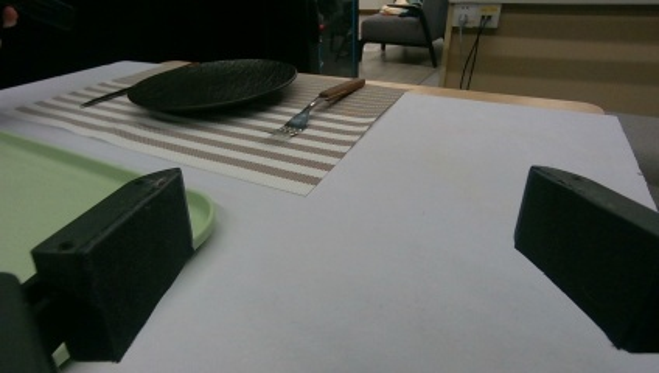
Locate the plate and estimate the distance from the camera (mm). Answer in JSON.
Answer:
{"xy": [210, 83], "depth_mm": 466}

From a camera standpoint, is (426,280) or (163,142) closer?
(426,280)

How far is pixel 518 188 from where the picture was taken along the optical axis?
23.9cm

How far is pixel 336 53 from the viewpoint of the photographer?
6.092 ft

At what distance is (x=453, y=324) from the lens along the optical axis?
0.501 ft

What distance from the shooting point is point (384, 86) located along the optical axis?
0.466m

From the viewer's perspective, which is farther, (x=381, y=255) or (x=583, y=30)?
(x=583, y=30)

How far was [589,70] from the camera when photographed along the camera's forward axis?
1257mm

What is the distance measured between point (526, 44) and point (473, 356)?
58.85 inches

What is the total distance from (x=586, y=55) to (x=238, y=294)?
1562 mm

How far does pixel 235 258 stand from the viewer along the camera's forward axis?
19.6 centimetres

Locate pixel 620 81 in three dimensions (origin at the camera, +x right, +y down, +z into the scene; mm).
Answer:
(1074, -385, 1234)

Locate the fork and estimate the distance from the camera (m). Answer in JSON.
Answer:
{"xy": [317, 100], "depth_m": 0.384}

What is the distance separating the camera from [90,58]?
876 mm

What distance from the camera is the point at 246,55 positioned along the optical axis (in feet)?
4.798

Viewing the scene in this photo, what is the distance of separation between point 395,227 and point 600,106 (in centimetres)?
151.3

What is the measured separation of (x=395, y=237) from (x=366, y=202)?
0.038 metres

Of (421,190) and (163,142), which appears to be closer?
(421,190)

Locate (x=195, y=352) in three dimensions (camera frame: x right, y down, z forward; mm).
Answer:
(-59, 73, 149)
